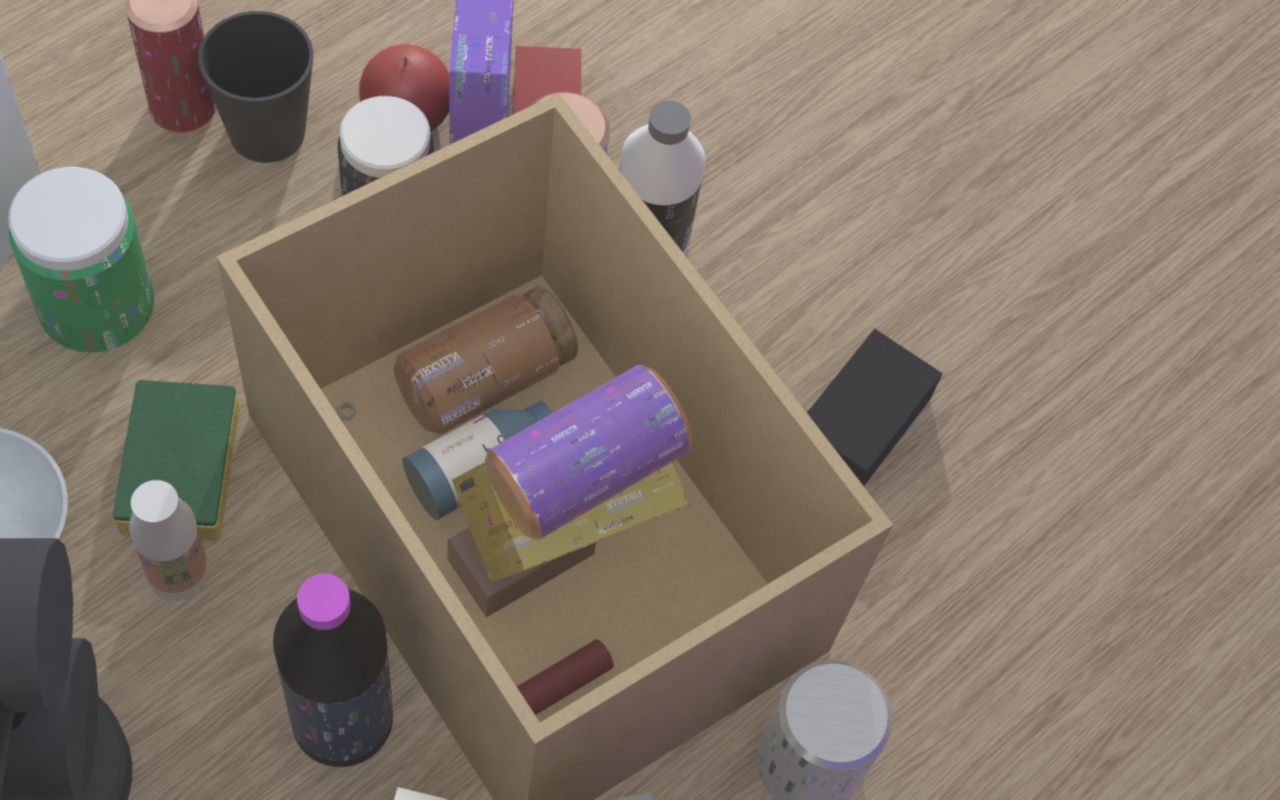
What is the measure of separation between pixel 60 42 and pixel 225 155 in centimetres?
17.8

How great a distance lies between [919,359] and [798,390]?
9.6 cm

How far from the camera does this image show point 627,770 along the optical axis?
126.6 cm

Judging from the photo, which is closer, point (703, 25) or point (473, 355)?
point (473, 355)

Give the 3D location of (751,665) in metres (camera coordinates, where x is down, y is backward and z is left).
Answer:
(0.174, -1.232, -0.073)

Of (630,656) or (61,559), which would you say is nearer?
(61,559)

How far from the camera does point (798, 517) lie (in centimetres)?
125.1

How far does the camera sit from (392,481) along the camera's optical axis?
1373 mm

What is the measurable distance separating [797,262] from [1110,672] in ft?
1.31

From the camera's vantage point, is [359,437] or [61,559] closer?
[61,559]

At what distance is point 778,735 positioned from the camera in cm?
121.4

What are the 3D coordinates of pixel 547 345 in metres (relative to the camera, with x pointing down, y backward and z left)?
(-0.040, -1.374, 0.068)

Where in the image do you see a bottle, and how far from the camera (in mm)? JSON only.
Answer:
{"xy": [666, 169], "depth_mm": 1371}

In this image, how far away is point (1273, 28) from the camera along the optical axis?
5.444 ft

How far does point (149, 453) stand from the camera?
52.51 inches

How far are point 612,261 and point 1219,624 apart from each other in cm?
52.1

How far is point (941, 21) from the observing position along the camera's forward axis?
1629 millimetres

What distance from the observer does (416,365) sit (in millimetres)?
1345
